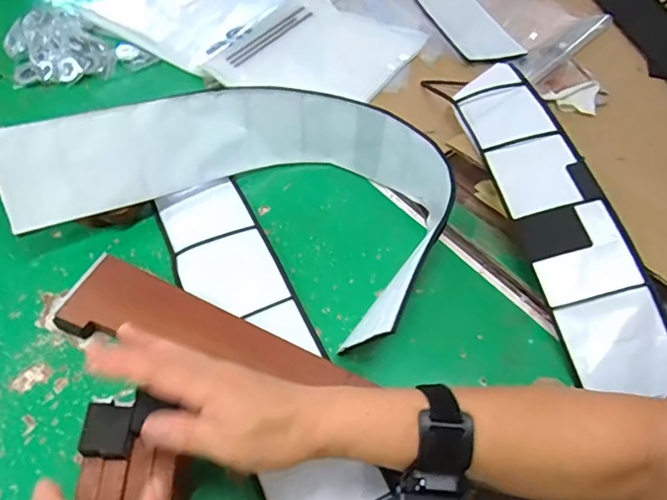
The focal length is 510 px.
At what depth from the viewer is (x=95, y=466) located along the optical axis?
0.350 meters

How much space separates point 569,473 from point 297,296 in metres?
0.279

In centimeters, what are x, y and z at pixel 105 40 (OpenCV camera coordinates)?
(-35.4, -32.5, 79.5)

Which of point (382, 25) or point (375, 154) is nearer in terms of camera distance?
point (375, 154)

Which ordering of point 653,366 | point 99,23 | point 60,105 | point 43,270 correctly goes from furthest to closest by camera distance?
point 99,23
point 60,105
point 43,270
point 653,366

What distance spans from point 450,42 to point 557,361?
51.7cm

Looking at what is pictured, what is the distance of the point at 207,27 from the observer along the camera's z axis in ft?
2.724

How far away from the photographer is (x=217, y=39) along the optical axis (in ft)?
2.645

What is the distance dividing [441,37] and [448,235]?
1.236 feet

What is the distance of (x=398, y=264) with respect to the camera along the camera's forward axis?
54.6cm

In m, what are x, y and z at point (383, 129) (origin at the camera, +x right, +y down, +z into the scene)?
(0.054, -0.132, 0.561)

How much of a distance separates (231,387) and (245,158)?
349 mm

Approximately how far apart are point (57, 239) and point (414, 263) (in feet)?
1.263

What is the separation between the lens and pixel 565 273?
503mm

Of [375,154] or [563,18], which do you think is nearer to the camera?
[375,154]

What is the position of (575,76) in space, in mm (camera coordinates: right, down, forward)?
(349, -249, 740)

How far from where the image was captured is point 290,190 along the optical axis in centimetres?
60.9

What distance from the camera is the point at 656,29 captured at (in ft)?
2.582

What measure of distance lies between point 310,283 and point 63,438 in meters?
0.257

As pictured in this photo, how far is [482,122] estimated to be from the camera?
69.0cm

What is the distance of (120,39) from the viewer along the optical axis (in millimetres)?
799

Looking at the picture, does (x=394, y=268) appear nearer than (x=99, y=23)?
Yes

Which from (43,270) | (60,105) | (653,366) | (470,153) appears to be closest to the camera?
(653,366)
